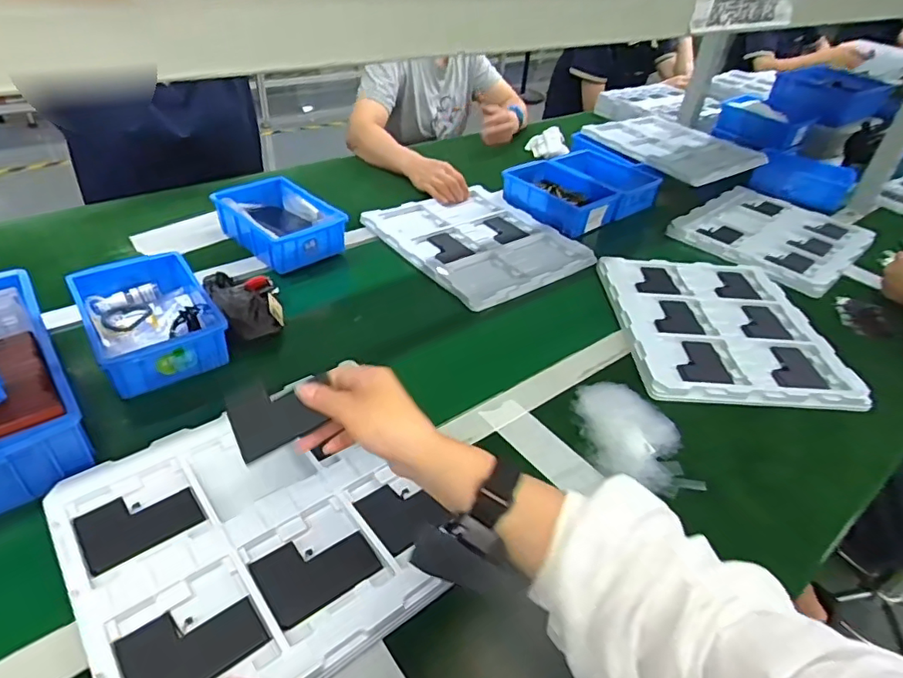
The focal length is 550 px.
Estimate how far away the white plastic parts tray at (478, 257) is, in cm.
95.2
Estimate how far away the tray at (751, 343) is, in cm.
80.1
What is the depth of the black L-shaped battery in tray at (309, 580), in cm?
45.7
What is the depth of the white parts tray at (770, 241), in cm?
106.8
